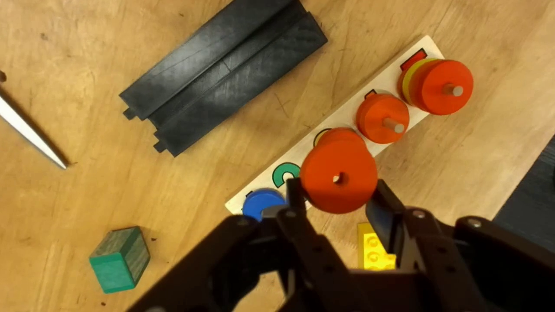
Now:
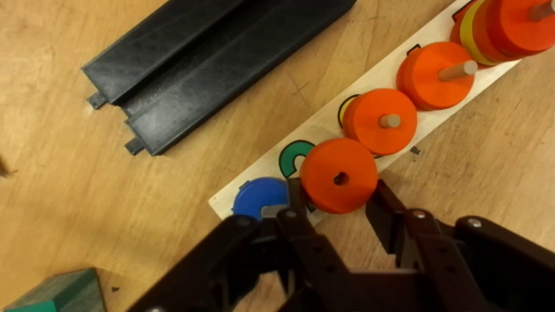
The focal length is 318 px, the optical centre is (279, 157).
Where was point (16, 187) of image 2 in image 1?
[77, 174]
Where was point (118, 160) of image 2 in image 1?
[149, 155]
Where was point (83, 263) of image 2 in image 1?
[130, 223]
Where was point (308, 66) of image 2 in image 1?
[289, 87]
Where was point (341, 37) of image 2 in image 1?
[315, 64]
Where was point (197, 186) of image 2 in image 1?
[207, 173]
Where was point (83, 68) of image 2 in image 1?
[119, 93]
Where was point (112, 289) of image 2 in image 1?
[152, 239]
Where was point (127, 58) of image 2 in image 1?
[152, 87]
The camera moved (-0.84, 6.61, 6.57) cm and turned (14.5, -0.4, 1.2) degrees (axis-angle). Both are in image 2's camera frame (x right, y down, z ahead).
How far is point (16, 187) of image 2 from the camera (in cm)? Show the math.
Match in image 1: (77, 174)
Lens distortion: small
Corrected for the turn = (77, 174) rotated by (-14.5, 0.4, -1.2) degrees = (72, 262)
Parallax in y = 262 - 187 = 75 px
Pixels from centre = 262 - 157 = 105 px
Depth = (focal length * move down - pixels from centre * move ahead) / parallax = (318 * 6.61 - 105 * 6.57) / 75 = (2101.98 - 689.85) / 75 = 1412.13 / 75 = 18.8 cm
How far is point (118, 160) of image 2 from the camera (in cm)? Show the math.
Match in image 1: (149, 155)
Lens distortion: small
Corrected for the turn = (149, 155) rotated by (-14.5, 0.4, -1.2) degrees = (148, 240)
Parallax in y = 240 - 160 = 80 px
Pixels from centre = 240 - 157 = 83 px
Depth = (focal length * move down - pixels from centre * move ahead) / parallax = (318 * 6.61 - 83 * 6.57) / 80 = (2101.98 - 545.31) / 80 = 1556.67 / 80 = 19.5 cm
